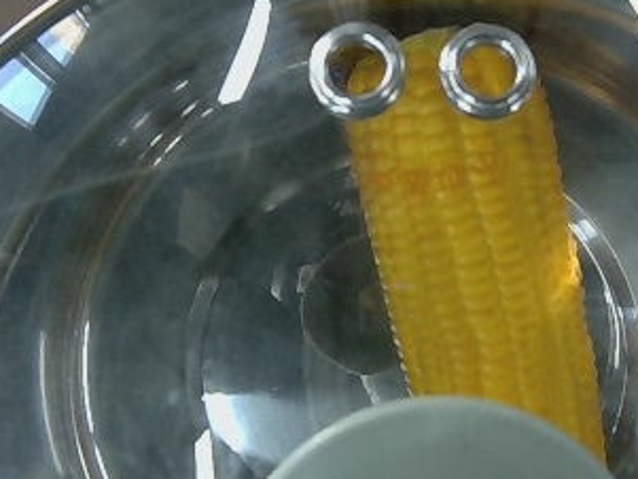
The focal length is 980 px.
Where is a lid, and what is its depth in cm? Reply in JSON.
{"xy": [64, 344], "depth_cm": 26.2}
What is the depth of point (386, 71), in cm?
21.6
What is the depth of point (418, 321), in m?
0.24
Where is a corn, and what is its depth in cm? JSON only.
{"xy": [480, 259], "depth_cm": 23.0}
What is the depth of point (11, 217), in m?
0.22
